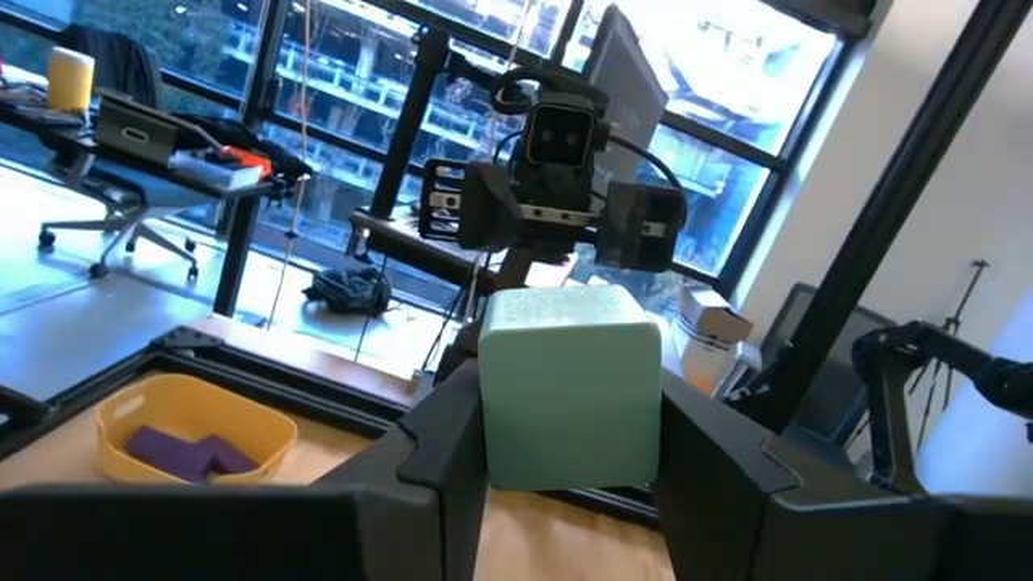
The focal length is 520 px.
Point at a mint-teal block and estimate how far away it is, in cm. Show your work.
Location: (570, 401)
Opposite edges: (481, 387), (660, 387)
Span in pixels = 660 - 481 = 179 px
Physical span ≈ 3.0 cm
Distance from the camera = focal length * physical span / span in pixels = 520 * 3.0 / 179 = 8.7 cm
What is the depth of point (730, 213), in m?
3.544
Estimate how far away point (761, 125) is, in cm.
333.6
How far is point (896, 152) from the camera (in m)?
0.571
